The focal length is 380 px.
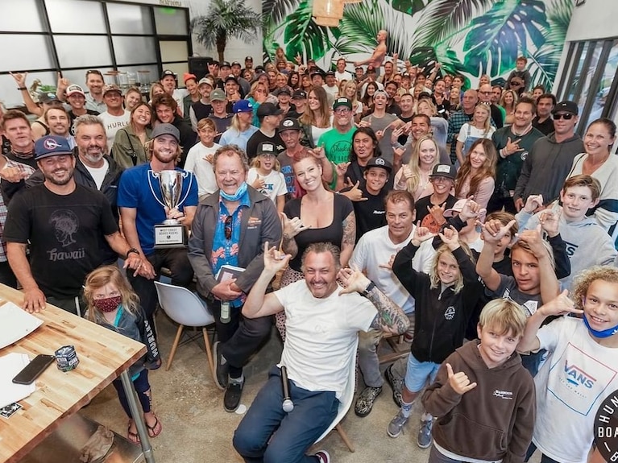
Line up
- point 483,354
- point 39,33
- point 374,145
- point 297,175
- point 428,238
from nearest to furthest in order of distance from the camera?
point 483,354 < point 428,238 < point 297,175 < point 374,145 < point 39,33

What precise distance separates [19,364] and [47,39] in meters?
8.33

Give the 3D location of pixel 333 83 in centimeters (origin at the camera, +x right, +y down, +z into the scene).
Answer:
(49, -293, 761)

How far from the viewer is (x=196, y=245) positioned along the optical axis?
254cm

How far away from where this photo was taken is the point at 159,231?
8.55 feet

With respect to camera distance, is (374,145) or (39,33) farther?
(39,33)

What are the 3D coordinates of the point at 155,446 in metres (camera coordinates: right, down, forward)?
(-0.95, 1.33, 2.34)

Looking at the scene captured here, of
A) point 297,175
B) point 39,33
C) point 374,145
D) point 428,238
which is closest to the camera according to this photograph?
point 428,238

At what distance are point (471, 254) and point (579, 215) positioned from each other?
76 centimetres

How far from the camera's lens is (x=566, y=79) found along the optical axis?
9.49 meters

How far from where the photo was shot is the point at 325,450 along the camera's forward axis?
235 cm

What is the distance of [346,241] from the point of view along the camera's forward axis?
2.79 meters

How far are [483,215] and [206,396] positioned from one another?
7.52ft

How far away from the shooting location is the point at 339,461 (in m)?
2.29

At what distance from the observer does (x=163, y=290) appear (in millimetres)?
2554

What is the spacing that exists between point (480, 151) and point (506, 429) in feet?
7.48

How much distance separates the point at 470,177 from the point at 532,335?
6.18ft

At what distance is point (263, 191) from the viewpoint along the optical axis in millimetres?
3199

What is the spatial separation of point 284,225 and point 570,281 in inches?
72.7

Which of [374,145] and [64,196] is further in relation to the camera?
[374,145]

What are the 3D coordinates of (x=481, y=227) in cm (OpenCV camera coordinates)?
(103, -2, 234)

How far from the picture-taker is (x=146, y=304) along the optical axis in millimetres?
2689

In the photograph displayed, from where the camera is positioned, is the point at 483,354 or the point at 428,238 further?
the point at 428,238
